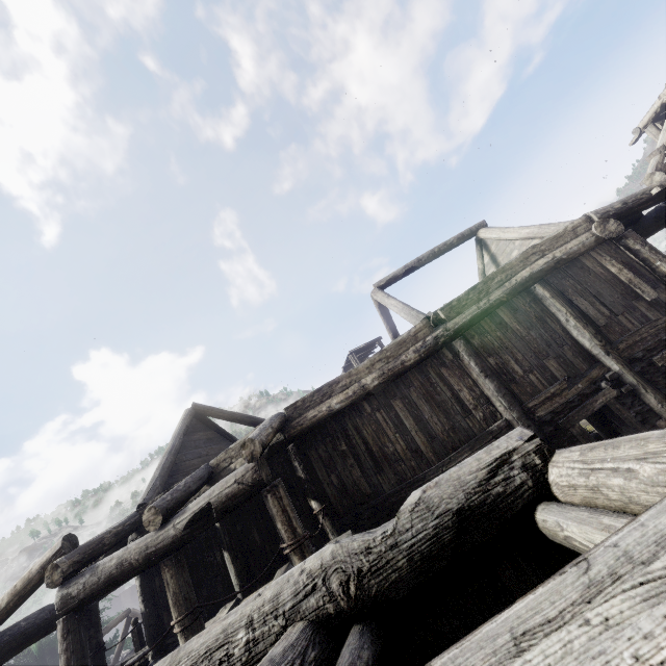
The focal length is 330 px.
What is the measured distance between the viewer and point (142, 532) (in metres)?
8.30

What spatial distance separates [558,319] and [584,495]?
7.24m

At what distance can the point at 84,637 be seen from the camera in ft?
19.9

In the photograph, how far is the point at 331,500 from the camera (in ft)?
25.3

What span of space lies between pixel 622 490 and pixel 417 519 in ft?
4.41

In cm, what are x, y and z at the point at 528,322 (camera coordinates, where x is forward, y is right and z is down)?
(793, 465, -26)

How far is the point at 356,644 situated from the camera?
1955 millimetres

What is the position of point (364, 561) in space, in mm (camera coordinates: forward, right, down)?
(2383, 227, 1634)

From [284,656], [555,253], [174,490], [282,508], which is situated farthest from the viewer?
[555,253]

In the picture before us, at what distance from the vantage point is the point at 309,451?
26.6ft

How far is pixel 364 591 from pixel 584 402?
23.9ft

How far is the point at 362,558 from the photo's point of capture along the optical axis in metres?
2.40

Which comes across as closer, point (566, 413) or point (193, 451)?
point (566, 413)

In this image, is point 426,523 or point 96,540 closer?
point 426,523

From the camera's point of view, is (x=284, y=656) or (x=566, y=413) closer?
(x=284, y=656)

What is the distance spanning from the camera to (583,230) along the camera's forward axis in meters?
8.19

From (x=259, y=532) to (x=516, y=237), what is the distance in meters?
11.4

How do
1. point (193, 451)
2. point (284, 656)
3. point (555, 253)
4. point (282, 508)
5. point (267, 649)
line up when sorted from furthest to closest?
point (193, 451) → point (555, 253) → point (282, 508) → point (267, 649) → point (284, 656)

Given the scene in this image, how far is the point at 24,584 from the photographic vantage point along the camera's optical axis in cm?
655

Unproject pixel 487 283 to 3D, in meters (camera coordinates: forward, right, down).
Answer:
(8.34, 3.87, -1.24)

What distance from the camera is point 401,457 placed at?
7691 mm

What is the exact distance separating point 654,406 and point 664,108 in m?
16.4

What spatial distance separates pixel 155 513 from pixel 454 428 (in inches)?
250
